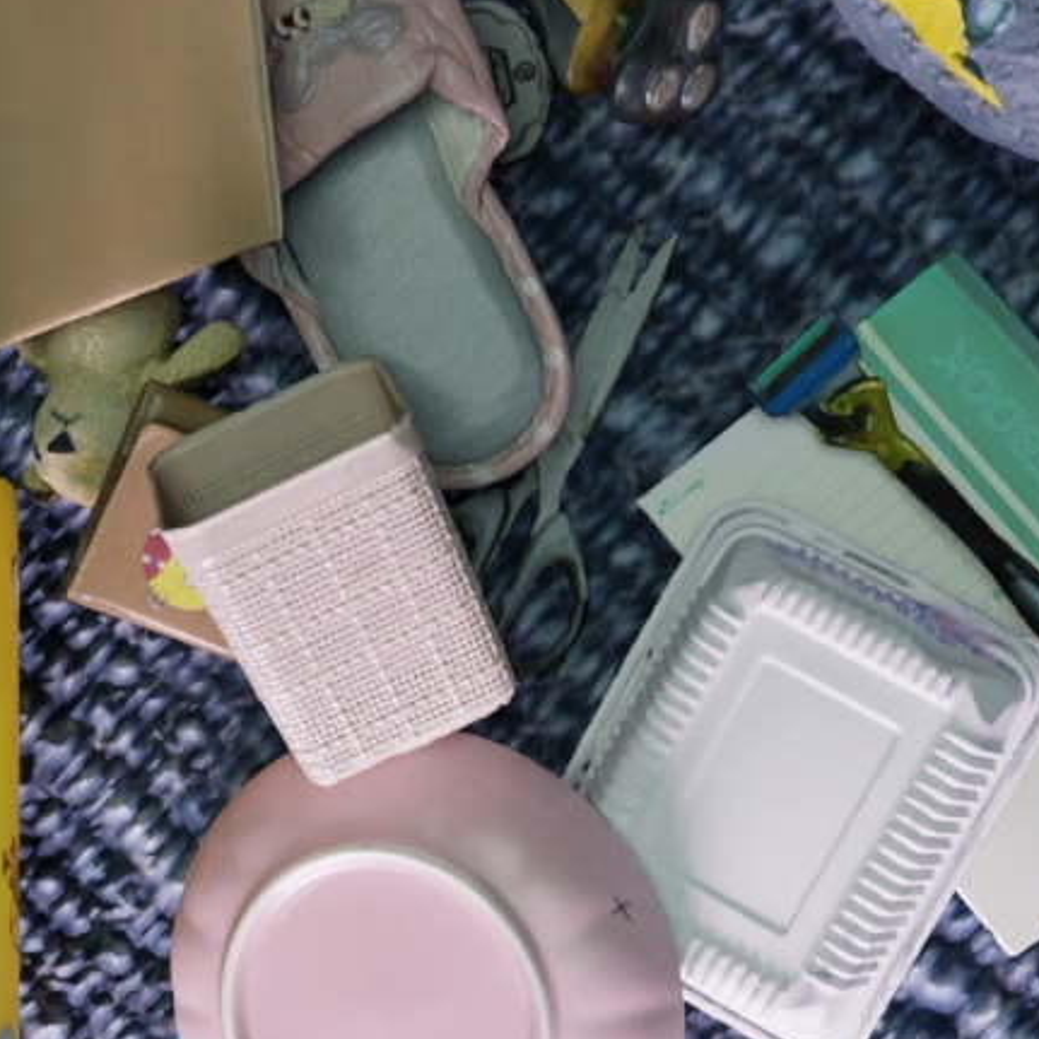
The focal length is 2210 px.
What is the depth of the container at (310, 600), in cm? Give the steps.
Edge pixels: (252, 405), (412, 752)
True size: about 13.1 cm
Apparent size = sqrt((412 - 252)^2 + (752 - 405)^2) = 382 px
Depth = focal length * true size / apparent size = 2210 * 13.1 / 382 = 75.8 cm
